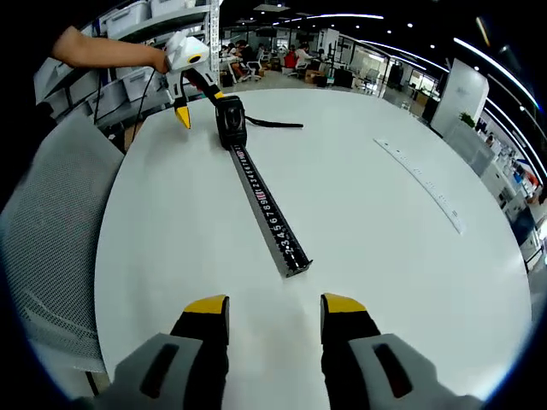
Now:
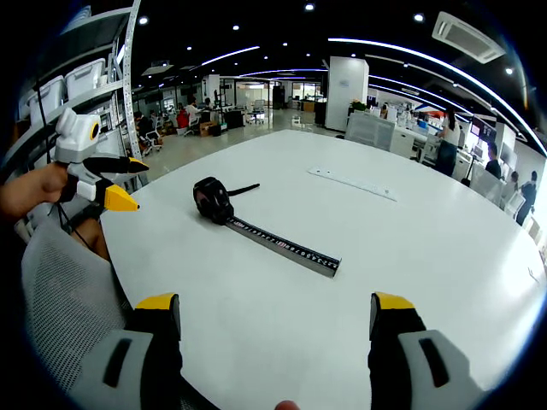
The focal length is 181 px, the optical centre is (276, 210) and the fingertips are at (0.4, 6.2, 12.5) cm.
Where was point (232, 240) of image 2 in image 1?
[222, 168]
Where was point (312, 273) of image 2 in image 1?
[267, 254]
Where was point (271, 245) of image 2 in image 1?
[249, 191]
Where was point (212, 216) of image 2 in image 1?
[221, 137]
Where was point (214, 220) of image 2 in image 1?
[221, 142]
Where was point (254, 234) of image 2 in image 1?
[244, 170]
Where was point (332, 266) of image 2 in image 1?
[296, 263]
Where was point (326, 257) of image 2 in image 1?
[296, 244]
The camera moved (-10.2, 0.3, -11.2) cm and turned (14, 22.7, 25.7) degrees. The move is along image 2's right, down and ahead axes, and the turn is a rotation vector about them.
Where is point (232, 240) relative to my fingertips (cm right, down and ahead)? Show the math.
Same point in image 1: (222, 168)
Lens distortion: small
With the camera's turn undone = (222, 168) rotated by (-14, -22.7, -25.7) degrees = (125, 260)
Parallax in x = 125 - 232 = -107 px
Pixels from centre = 125 - 276 = -151 px
Depth = (focal length * move right - pixels from centre * move ahead) / parallax = (181 * (-10.2) - (-151) * (-11.2)) / (-107) = (-1846.2 - 1691.2) / (-107) = -3537.4 / (-107) = 33.1 cm
Right of the camera: about -8.2 cm
Down from the camera: about 5.6 cm
Offset = (right, down, depth) - fingertips = (-8.2, 5.6, 33.1) - (0.4, 6.2, 12.5) = (-8.6, -0.6, 20.6) cm
Between the fingers? no
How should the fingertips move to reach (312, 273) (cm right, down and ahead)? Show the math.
Same point in image 1: (267, 254)
Lens distortion: small
With the camera's turn undone = (267, 254) rotated by (-14, -22.7, -25.7) degrees = (223, 327)
Parallax in x = 223 - 312 = -89 px
Pixels from centre = 223 - 276 = -53 px
Depth = (focal length * move right - pixels from centre * move ahead) / parallax = (181 * (-10.2) - (-53) * (-11.2)) / (-89) = (-1846.2 - 593.6) / (-89) = -2439.8 / (-89) = 27.4 cm
Right of the camera: about 5.8 cm
Down from the camera: about 10.1 cm
Offset = (right, down, depth) - fingertips = (5.8, 10.1, 27.4) - (0.4, 6.2, 12.5) = (5.4, 3.9, 14.9) cm
Between the fingers? no
